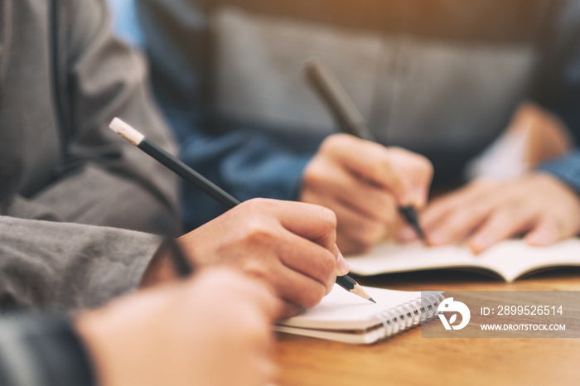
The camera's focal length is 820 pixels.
nearest to cam (the point at column 410, row 237|the point at column 327, row 219)	The point at column 327, row 219
further back: the point at column 158, row 320 or the pencil eraser	The pencil eraser
the point at column 327, row 219 ↔ the pencil eraser @ column 126, row 131 distance	12.3 centimeters
the point at column 45, row 293 depth estimate	41.7 centimeters
straight-line distance the point at column 410, row 237 to the point at column 158, row 320	35.2 centimeters
